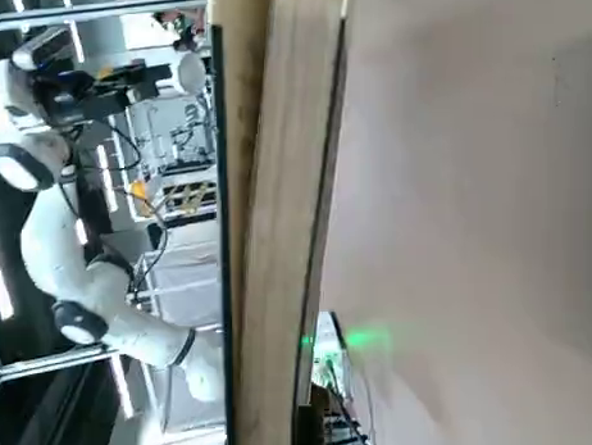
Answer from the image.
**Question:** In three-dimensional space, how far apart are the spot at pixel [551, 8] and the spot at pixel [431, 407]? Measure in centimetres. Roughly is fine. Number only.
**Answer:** 56

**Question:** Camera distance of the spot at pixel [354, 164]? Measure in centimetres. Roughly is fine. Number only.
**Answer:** 91

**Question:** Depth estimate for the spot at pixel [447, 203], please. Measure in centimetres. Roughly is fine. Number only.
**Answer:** 57

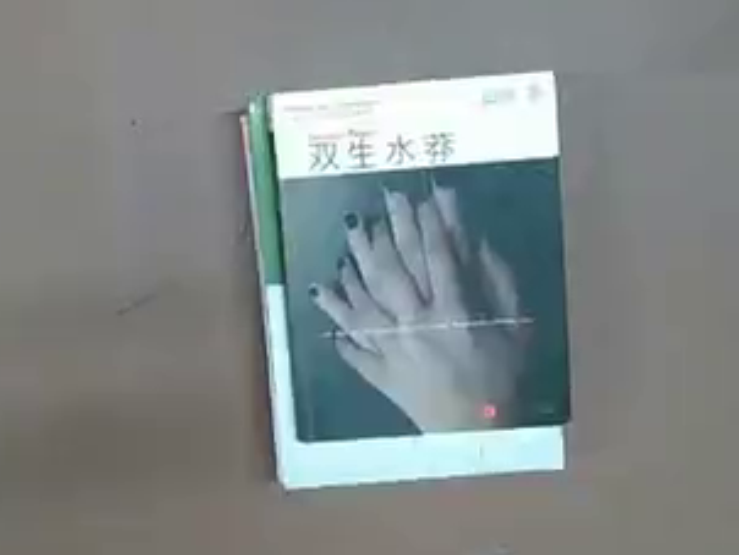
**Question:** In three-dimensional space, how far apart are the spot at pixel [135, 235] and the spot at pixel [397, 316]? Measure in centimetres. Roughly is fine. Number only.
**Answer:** 18

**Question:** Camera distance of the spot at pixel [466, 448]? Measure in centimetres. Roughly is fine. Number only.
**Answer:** 60

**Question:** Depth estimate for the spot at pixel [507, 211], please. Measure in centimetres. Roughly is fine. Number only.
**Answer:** 57

